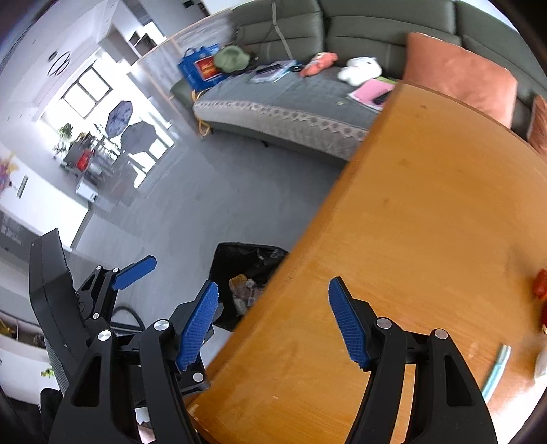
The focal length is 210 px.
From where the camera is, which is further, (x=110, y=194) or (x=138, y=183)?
(x=110, y=194)

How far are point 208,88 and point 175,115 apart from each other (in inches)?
15.97

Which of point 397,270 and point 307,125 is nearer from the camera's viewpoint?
point 397,270

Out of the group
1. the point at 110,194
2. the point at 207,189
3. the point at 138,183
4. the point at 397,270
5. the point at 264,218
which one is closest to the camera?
the point at 397,270

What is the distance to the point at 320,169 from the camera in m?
1.13

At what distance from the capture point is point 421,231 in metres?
0.21

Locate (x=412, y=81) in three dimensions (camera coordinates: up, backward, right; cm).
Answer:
(65.0, -57.9, 59.9)

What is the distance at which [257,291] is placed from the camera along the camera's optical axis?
35.79 inches

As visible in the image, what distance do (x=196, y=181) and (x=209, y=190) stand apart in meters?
0.20

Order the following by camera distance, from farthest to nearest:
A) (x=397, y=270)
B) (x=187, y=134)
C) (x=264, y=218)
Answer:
(x=187, y=134) → (x=264, y=218) → (x=397, y=270)

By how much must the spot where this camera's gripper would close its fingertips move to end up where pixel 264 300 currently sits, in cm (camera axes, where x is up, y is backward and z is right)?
(-4.6, -11.2, -1.3)

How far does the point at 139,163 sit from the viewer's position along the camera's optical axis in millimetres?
2191

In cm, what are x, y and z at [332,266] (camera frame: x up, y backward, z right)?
(-4.0, -23.1, 6.6)

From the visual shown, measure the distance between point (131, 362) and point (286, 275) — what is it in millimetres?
200

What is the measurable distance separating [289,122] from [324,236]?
2.345ft

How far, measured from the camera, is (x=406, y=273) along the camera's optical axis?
0.20 m

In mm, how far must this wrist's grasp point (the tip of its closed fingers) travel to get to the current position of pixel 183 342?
71

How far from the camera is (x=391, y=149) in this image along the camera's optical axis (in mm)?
261

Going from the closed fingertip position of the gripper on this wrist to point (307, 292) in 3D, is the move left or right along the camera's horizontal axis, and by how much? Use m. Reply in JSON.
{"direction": "right", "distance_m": 0.037}

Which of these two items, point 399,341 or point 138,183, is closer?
point 399,341

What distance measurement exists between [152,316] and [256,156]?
127.9 centimetres

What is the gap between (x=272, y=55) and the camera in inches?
40.37

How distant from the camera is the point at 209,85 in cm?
121.2

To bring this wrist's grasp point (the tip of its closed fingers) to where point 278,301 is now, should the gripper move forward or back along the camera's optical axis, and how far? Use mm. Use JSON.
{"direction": "forward", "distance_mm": 106}

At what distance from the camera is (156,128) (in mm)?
2459

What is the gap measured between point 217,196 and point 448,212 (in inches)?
50.68

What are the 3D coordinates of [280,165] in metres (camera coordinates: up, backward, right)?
(0.404, -1.248, 0.042)
